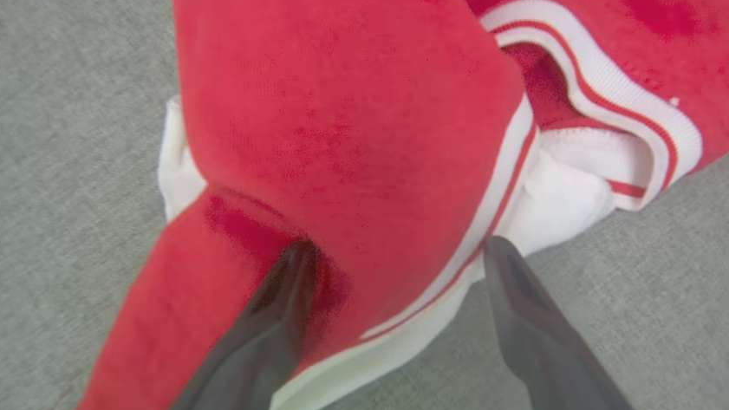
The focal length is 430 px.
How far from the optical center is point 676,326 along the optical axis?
0.403 ft

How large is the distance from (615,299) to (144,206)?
0.477 ft

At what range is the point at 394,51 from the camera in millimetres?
99

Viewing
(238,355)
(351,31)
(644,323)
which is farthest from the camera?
(644,323)

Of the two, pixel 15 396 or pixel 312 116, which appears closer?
pixel 312 116

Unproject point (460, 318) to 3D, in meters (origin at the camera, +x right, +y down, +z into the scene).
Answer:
(0.029, 0.034, 0.124)

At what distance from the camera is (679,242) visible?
0.124 metres

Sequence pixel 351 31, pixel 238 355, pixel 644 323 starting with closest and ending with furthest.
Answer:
pixel 238 355 → pixel 351 31 → pixel 644 323

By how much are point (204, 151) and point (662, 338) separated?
144 millimetres

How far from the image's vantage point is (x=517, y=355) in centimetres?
7.8

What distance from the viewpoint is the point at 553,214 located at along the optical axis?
0.113m

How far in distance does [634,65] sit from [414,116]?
0.239 ft

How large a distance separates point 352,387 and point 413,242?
49mm

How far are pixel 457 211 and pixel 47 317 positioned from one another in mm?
121

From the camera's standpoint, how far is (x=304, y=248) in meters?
0.100

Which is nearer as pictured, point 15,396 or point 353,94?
point 353,94

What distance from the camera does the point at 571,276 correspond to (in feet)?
0.406

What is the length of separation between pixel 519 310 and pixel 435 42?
64mm

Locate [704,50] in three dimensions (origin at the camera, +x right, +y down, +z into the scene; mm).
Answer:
(103, -48, 117)

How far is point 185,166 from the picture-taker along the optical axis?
0.124m

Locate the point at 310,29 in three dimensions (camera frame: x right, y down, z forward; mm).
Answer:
(-12, -39, 99)

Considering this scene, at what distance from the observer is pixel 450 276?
10.9 centimetres
